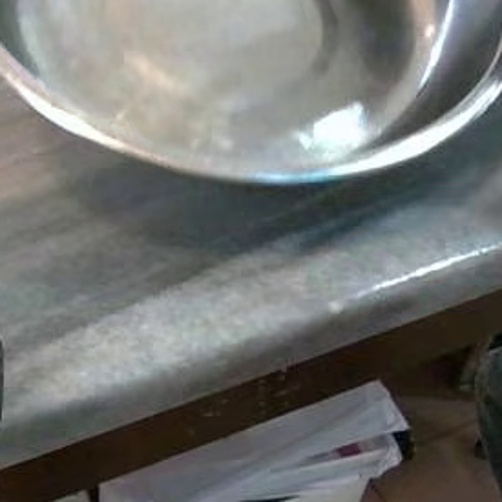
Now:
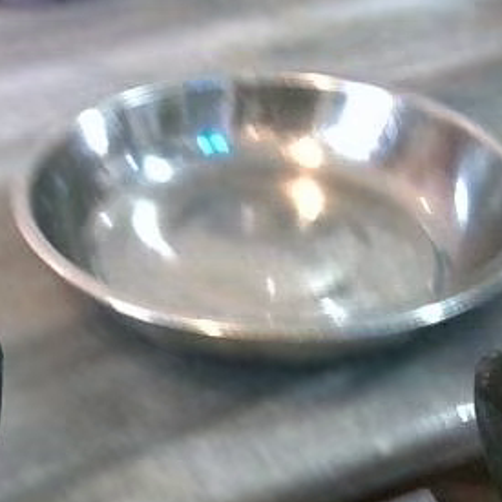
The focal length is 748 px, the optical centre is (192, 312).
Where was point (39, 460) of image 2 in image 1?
out of view
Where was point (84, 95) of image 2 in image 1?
out of view
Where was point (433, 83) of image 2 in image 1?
out of view
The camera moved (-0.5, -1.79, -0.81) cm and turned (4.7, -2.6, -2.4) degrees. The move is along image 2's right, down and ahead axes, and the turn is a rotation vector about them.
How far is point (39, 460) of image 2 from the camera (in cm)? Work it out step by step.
Match in image 1: out of view, so can't triangulate
Estimated depth ≈ 17.9 cm
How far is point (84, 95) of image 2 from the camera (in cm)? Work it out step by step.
Match in image 1: out of view, so can't triangulate
Estimated depth ≈ 34.7 cm
